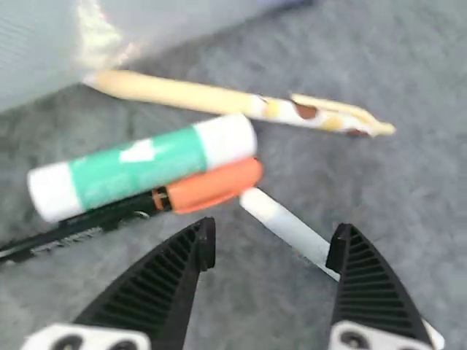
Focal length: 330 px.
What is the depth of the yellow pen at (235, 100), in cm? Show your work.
Physical size ≈ 15.2 cm
Opposite edges: (86, 78), (392, 125)
Apparent size = √((392 − 86)² + (125 − 78)²) = 310 px
Distance = focal length × physical size ÷ apparent size = 330 × 15.2 ÷ 310 = 16.2 cm
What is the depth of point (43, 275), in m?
0.131
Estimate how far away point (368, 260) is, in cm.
10.4
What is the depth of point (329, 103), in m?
0.165
